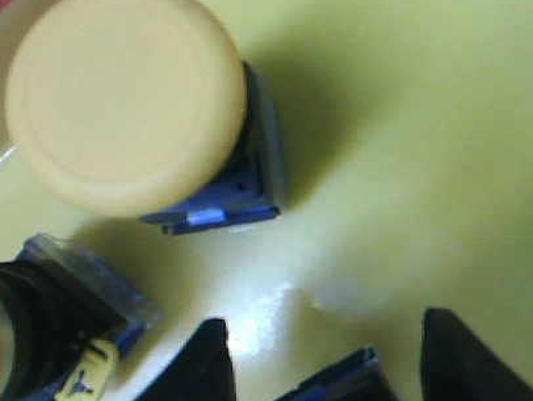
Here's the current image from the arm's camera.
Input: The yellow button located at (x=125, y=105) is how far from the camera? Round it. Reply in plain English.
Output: Somewhere near 10 centimetres.
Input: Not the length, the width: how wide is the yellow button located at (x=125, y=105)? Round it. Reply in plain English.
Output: Roughly 4 centimetres.
